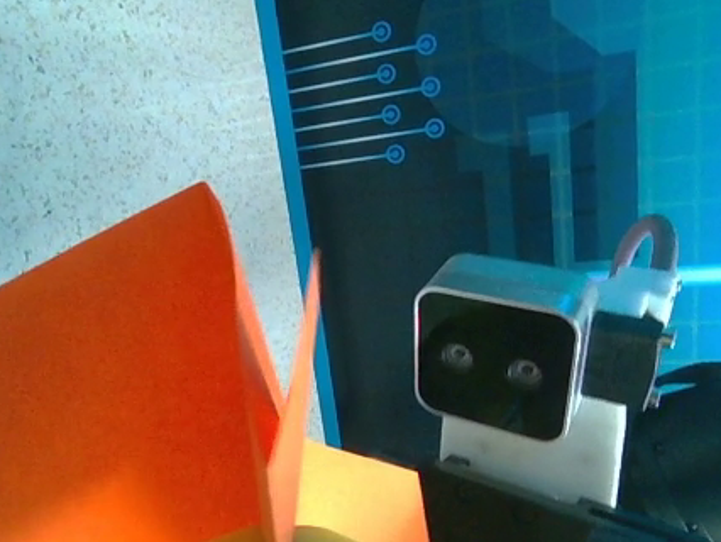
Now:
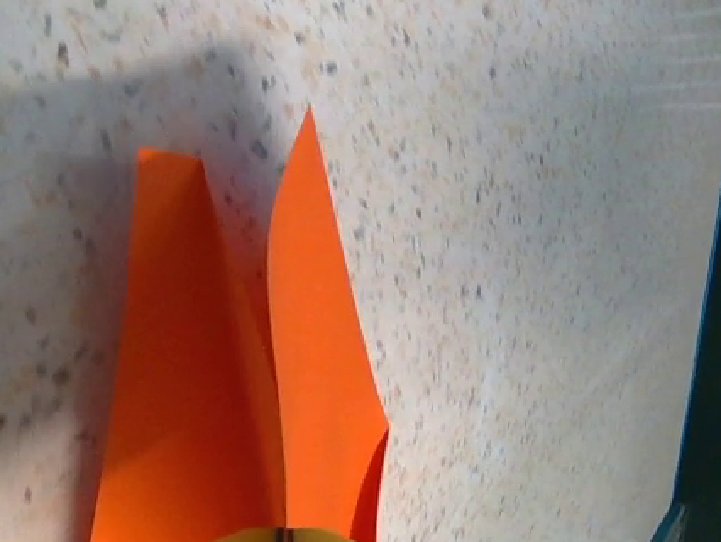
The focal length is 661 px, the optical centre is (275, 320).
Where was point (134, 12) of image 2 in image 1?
out of view
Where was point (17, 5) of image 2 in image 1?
out of view
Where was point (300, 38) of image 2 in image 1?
out of view
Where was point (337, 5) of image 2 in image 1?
out of view
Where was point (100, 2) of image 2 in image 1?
out of view
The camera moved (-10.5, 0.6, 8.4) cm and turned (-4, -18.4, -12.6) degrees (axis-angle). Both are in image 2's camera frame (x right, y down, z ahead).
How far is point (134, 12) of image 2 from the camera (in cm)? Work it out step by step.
Same point in image 1: out of view, so can't triangulate
Estimated depth ≈ 10.6 cm
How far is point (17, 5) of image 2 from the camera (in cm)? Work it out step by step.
Same point in image 1: out of view, so can't triangulate
Estimated depth ≈ 9.2 cm
